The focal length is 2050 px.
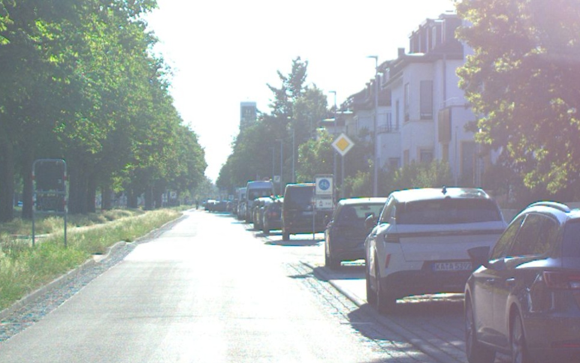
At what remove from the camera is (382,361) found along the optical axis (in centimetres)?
1833

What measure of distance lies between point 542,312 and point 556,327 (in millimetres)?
350

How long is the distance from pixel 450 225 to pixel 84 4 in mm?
30328

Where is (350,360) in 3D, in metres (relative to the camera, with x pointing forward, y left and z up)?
(18.49, -0.54, -1.60)

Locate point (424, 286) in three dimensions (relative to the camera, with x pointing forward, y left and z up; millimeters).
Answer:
(26432, -1725, -1337)

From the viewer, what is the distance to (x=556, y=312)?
50.2 ft

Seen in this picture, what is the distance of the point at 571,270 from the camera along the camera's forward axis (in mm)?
15074

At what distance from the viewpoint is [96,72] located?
2963 inches

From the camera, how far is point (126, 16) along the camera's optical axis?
2601 inches

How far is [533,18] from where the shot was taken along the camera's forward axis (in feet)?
134

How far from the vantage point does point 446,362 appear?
18.7m

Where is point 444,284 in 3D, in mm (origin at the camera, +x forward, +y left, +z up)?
(26478, -1994, -1321)

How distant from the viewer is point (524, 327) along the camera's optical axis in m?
16.3

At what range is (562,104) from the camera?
39836 millimetres
